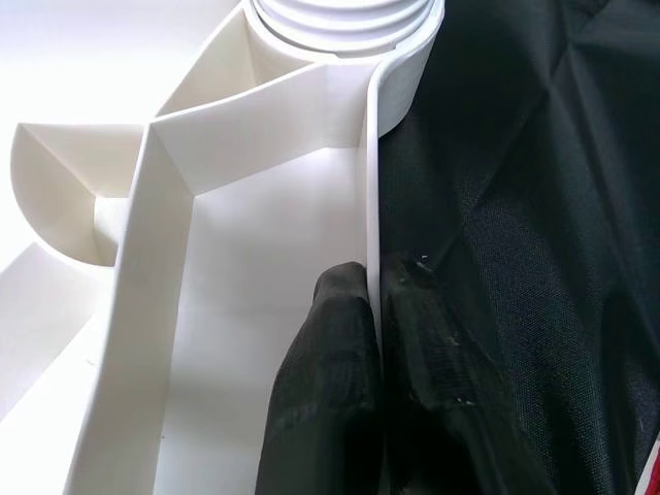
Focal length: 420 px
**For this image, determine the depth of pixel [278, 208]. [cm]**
15.9 cm.

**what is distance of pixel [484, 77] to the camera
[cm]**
16.9 cm.

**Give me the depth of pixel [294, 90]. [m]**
0.126 m.

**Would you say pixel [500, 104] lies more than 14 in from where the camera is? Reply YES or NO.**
NO.

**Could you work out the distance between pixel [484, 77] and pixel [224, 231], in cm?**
11.9 cm.

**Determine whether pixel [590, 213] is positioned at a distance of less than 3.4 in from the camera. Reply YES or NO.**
NO.

